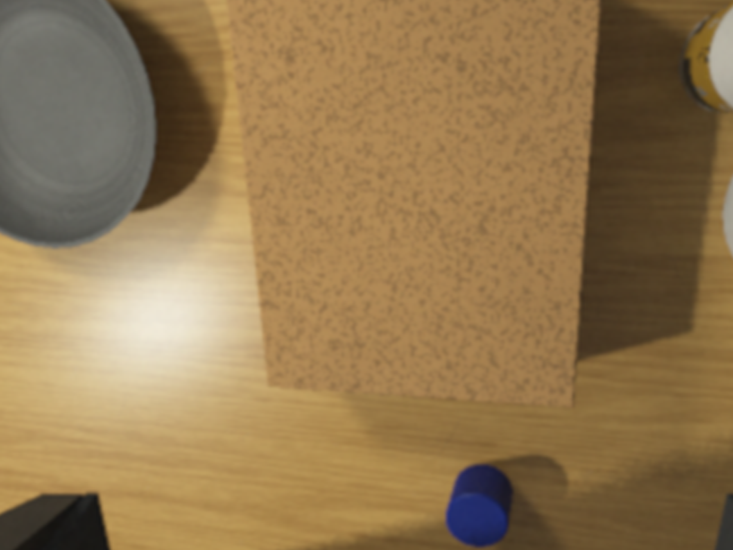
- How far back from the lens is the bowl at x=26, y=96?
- 44.5 cm
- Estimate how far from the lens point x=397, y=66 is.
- 31.8 cm
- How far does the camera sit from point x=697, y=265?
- 36.0 cm
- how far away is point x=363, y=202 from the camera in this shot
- 33.8 cm
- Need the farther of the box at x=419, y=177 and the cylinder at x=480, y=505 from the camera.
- The cylinder
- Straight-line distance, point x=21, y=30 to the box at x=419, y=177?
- 26.6 cm
